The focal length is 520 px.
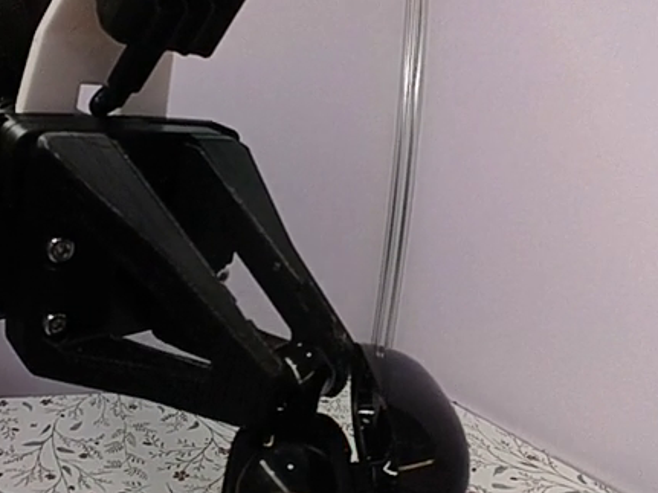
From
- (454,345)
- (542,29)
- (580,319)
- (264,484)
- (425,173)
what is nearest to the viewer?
(264,484)

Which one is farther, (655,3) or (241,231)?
(655,3)

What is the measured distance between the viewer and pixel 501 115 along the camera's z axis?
2.526ft

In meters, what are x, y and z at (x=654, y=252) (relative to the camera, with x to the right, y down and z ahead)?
(0.400, 0.002, 0.556)

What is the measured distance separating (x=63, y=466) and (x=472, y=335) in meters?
0.624

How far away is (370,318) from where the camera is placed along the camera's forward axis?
988mm

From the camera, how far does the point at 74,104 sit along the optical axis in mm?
132

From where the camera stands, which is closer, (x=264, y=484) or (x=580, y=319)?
(x=264, y=484)

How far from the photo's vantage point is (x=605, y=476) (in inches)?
22.69

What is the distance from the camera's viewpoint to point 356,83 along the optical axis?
886 mm

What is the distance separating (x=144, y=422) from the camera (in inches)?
24.00

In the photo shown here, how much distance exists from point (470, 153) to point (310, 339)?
0.769 metres

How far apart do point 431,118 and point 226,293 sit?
0.866 metres

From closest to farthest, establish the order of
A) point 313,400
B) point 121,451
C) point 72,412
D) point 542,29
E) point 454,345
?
point 313,400 < point 121,451 < point 72,412 < point 542,29 < point 454,345

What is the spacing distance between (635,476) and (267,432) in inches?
25.69

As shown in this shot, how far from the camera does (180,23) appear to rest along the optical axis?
0.119 metres

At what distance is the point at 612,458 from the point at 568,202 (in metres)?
0.348

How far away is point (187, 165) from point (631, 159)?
621 mm

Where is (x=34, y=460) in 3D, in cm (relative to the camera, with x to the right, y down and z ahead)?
(-32.0, 23.2, 47.1)

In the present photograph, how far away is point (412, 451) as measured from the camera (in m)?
0.086

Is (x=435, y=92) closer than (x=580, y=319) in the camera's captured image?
No

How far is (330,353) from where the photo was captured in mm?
111

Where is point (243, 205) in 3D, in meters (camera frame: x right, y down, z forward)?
(-0.021, -0.010, 0.129)
